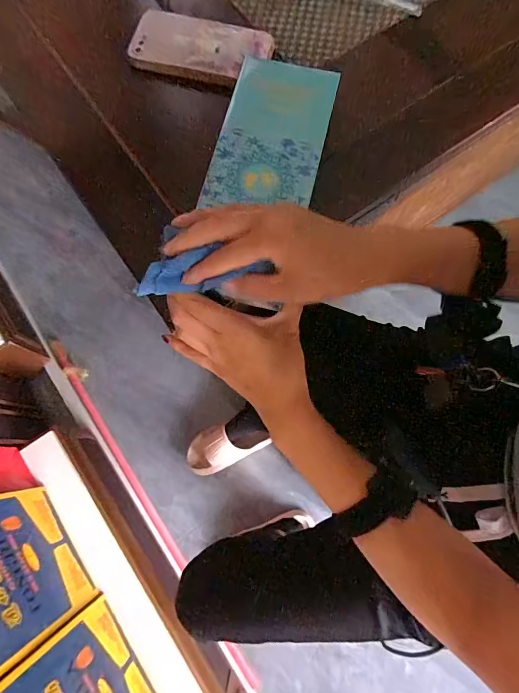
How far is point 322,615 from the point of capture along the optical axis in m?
0.481

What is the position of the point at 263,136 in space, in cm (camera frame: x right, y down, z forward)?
(0.4, -18.9, 35.3)

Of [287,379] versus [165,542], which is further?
[165,542]

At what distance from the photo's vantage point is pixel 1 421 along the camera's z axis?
2.685 feet

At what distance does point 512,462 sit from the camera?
32.7 cm

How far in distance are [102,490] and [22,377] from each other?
0.379 meters

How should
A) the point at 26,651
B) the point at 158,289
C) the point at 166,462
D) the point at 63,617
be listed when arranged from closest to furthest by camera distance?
the point at 158,289 → the point at 26,651 → the point at 63,617 → the point at 166,462

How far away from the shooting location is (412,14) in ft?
1.459

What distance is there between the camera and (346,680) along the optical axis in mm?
866

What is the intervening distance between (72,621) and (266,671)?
1.625ft

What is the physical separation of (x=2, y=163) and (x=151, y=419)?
3.003 feet

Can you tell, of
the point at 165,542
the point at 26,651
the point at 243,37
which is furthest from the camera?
the point at 165,542

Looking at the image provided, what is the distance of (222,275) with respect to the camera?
290mm

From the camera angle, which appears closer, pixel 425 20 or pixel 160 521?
pixel 425 20

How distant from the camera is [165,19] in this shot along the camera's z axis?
1.414 ft

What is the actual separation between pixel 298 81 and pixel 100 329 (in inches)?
33.66

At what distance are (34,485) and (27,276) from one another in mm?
607

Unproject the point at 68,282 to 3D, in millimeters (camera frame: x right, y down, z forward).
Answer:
(-552, -183, 1128)

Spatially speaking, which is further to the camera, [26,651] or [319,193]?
[319,193]

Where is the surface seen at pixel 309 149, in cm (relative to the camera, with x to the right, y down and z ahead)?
(4.5, -17.6, 35.1)

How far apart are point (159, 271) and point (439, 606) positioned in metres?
0.313

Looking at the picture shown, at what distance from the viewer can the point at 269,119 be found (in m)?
0.354

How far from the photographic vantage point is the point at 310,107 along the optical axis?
1.182 ft
